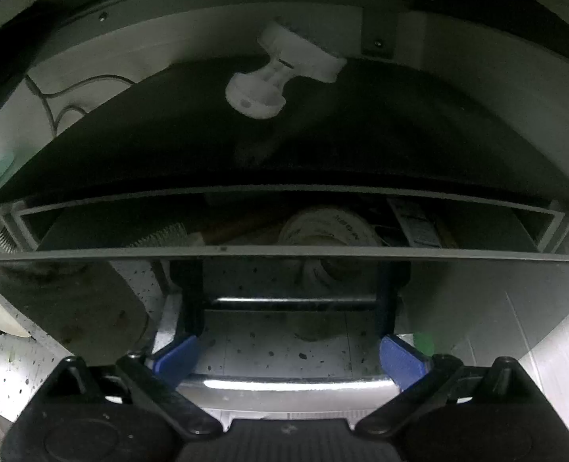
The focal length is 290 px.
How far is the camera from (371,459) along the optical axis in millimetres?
41

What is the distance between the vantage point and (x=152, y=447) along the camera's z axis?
0.042m

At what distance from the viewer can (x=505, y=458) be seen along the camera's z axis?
1.18 inches

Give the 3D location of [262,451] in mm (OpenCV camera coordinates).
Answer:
(-4, 41, 44)

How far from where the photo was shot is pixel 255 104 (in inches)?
6.19

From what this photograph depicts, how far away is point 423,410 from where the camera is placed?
0.055 m

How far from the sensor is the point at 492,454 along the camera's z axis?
0.033 m

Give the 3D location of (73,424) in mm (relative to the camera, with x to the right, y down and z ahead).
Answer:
(-46, 39, 41)

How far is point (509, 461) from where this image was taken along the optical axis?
0.094 feet

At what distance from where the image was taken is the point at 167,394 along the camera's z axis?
62 mm

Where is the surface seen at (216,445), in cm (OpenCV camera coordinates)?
(-1.4, 4.1, 4.5)

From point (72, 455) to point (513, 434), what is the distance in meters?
0.088

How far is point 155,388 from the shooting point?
6.4 centimetres

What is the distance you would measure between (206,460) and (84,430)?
2.8cm
